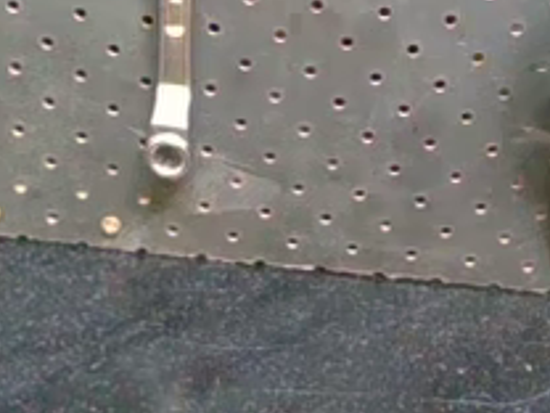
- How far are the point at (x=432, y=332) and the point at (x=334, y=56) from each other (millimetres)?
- 118 mm
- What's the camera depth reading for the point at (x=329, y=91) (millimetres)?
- 339 mm
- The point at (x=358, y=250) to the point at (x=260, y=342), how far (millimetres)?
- 64 mm
